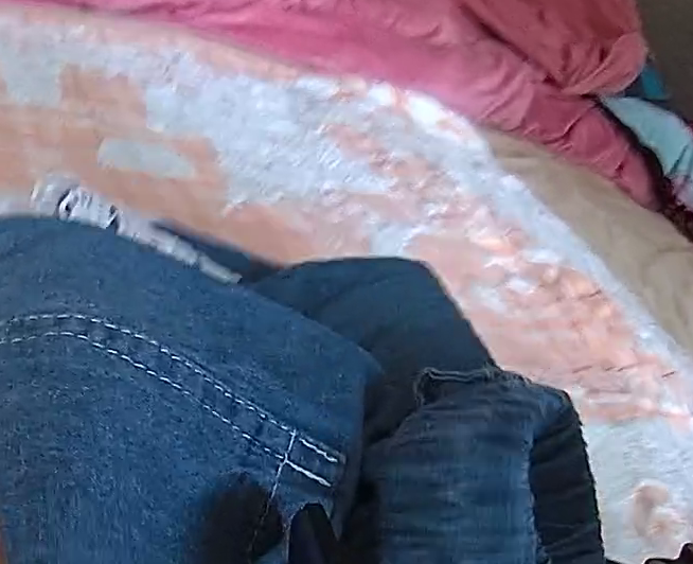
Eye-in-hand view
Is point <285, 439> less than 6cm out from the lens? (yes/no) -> no
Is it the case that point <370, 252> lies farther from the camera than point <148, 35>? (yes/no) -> no
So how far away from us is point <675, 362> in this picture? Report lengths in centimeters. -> 49.8cm
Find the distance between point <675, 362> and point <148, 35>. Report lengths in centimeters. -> 57.2cm
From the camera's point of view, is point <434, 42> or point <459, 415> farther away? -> point <434, 42>
